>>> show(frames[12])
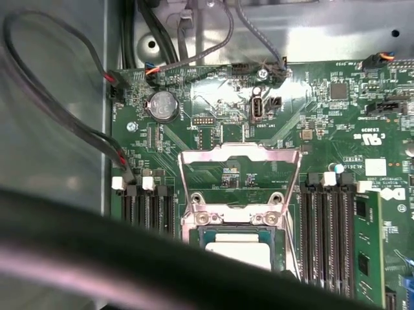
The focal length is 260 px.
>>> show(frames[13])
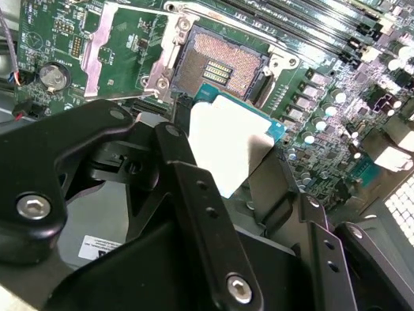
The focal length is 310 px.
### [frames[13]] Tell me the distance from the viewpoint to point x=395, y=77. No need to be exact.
The camera is 9 inches from point x=395, y=77.

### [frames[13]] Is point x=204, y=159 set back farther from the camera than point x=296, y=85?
No

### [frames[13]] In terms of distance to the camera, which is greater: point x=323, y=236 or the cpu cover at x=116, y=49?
The cpu cover at x=116, y=49 is the farther one.

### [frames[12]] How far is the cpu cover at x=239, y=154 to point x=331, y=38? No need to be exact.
That's roughly 5 inches.

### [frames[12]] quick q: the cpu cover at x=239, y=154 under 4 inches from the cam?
No

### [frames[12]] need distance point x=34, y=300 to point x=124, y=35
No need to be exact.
Best guess: 7 inches.

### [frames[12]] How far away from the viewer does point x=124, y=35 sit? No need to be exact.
Estimated at 8 inches.

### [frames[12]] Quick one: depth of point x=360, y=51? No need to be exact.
Looks like 7 inches.

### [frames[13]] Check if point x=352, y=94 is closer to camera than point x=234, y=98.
No

